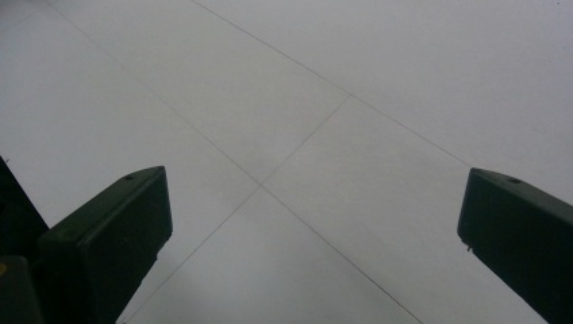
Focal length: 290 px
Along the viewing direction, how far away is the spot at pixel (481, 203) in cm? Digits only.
8.0
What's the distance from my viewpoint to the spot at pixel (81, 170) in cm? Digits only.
20.4
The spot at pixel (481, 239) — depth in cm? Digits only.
8.1
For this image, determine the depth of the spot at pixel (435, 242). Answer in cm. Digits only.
16.2
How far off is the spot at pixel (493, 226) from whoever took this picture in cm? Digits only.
7.7
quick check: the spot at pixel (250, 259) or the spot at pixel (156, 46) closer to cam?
spot at pixel (250, 259)
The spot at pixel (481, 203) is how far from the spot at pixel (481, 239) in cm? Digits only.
1.0
